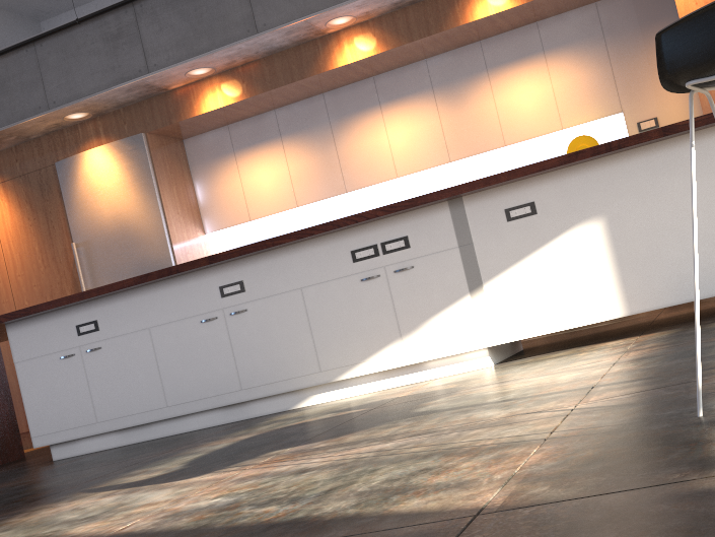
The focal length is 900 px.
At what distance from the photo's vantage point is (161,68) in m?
7.32

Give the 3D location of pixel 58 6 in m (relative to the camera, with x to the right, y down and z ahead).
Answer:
(-2.79, -2.45, 8.79)

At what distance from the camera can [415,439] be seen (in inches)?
104

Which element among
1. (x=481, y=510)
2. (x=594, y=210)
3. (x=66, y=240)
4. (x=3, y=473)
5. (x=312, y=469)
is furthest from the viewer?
(x=66, y=240)

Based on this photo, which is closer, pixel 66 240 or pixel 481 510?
pixel 481 510

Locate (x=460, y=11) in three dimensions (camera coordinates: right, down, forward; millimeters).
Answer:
(790, -1958, 6867)

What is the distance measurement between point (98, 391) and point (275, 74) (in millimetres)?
3111

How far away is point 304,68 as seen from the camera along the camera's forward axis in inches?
291

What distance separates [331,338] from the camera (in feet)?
16.5

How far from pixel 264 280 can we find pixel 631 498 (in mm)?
3968

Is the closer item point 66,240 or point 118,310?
point 118,310

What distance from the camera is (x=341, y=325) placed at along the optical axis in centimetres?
501

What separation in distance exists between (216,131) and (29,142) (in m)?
1.68

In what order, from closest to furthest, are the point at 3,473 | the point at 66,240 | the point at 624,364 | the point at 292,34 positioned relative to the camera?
the point at 624,364 < the point at 3,473 < the point at 292,34 < the point at 66,240

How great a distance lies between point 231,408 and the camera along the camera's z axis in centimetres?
536

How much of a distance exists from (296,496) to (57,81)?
6.38 meters

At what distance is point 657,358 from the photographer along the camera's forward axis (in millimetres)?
3146

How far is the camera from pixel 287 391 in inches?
203

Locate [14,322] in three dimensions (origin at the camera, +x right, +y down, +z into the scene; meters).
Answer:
(-2.15, 0.34, 5.88)

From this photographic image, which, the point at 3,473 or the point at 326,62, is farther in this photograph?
the point at 326,62

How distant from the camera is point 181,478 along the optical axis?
3127 millimetres

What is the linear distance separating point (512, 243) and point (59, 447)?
3205mm

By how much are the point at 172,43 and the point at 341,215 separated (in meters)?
2.03
